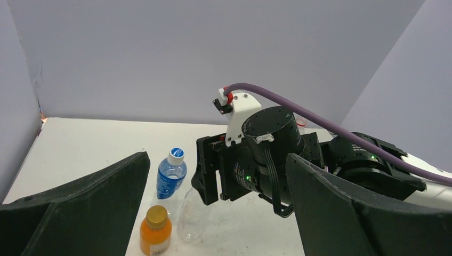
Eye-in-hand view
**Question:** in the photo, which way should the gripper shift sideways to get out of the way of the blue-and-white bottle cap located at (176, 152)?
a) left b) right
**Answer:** b

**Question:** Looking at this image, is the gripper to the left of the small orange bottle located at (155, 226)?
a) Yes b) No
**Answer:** b

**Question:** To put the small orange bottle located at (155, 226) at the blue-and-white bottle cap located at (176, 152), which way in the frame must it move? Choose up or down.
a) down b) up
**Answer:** b

